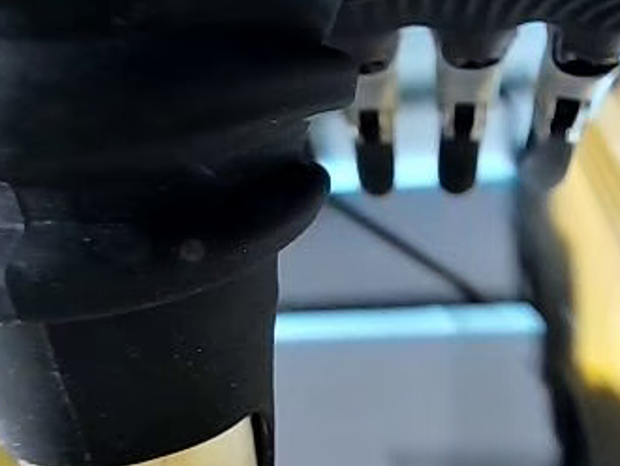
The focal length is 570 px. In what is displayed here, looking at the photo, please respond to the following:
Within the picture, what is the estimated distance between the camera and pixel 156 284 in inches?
2.55

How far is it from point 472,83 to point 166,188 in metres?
0.12

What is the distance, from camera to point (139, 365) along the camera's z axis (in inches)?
2.85

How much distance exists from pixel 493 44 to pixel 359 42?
1.47 inches

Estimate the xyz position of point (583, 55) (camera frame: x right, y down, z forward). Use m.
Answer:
(0.058, -0.038, 0.117)

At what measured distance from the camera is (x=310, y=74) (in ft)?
0.21

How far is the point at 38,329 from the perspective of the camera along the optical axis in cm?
6.8

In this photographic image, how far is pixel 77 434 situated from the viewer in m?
0.07

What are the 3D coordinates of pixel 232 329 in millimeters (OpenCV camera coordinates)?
(-10, 13, 77)

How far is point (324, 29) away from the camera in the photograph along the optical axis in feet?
0.22

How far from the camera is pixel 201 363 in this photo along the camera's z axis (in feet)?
0.25

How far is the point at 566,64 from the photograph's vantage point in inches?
5.33

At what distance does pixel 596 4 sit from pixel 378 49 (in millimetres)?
49

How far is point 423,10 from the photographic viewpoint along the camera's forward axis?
0.09 metres

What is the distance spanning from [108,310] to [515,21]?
0.08m

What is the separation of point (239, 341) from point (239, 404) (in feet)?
0.03

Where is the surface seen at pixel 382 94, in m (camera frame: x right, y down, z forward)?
(0.020, -0.037, 0.155)

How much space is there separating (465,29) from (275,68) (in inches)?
2.04
